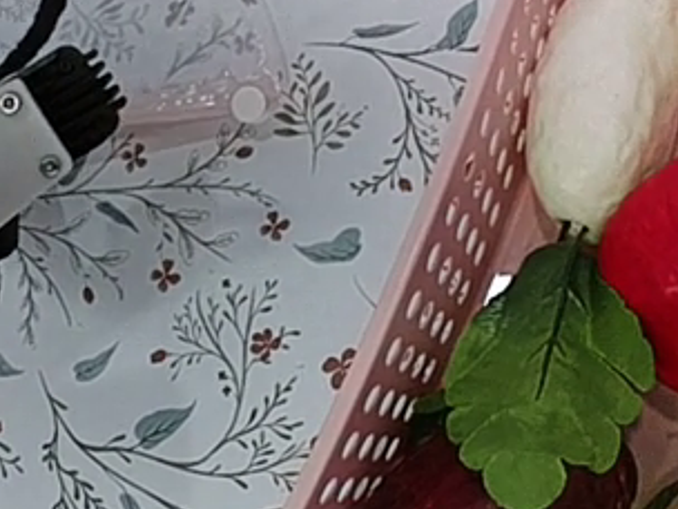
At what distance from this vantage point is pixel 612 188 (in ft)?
0.76

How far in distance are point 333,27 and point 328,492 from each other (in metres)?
0.21

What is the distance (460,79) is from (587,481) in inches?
6.87

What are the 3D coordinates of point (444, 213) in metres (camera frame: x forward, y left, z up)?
(0.220, -0.031, 0.012)

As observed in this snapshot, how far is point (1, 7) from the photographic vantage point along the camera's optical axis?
1.351ft

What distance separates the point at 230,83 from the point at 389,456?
0.19 m

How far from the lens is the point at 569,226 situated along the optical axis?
0.824 feet

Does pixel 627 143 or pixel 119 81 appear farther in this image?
pixel 119 81

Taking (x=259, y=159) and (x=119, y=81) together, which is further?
(x=119, y=81)

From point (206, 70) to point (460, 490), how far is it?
233mm

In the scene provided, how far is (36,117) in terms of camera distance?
22.7 cm

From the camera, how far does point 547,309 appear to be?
235 millimetres

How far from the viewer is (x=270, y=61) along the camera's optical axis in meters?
0.34

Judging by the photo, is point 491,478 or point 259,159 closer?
point 491,478

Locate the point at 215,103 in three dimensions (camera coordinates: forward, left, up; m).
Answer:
(0.343, 0.056, 0.070)

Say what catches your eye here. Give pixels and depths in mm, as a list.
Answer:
- pink basket [465, 280]: 256 mm

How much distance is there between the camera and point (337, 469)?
0.699ft

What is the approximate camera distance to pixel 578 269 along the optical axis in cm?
23.8
